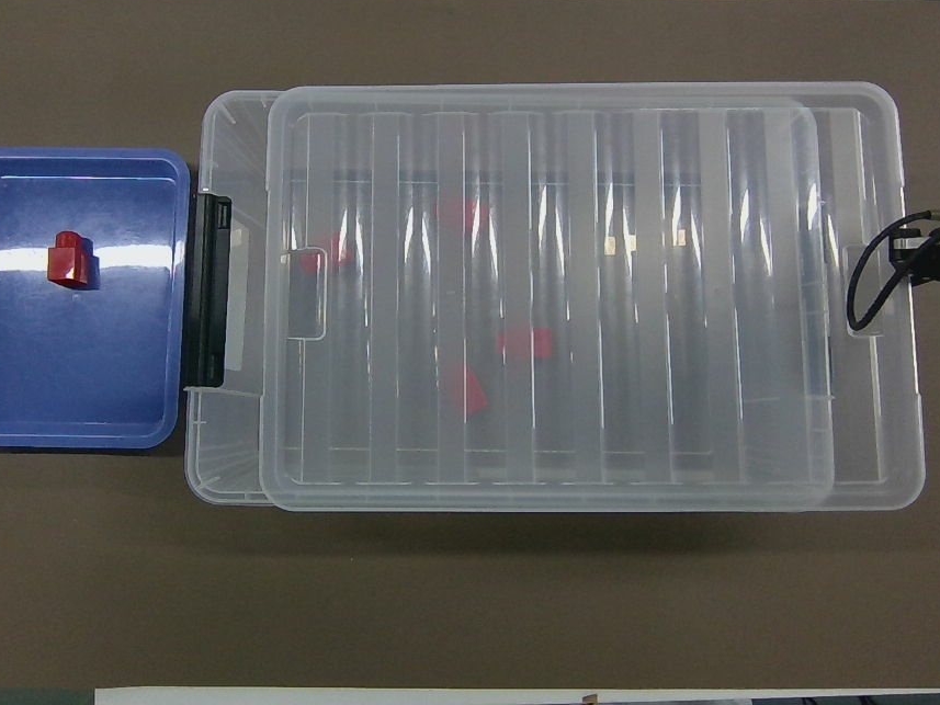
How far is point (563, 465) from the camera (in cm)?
66.6
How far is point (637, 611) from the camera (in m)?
0.816
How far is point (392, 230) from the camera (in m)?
0.683
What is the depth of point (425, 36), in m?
0.895
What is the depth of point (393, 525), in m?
0.830
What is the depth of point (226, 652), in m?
0.814
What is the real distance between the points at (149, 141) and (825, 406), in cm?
76.8
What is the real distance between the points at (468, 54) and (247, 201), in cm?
31.3
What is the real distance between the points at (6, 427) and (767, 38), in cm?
98.1
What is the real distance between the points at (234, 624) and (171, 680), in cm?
8.8
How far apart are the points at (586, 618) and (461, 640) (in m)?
0.138
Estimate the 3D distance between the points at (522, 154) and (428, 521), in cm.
41.3
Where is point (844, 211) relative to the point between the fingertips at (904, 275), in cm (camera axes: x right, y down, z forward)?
-6.4, -5.9, -1.4
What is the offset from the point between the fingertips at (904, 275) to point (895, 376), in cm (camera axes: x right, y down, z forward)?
-3.4, 9.0, -4.1
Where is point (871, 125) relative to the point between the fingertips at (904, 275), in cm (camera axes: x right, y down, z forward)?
-3.7, -13.7, -1.0
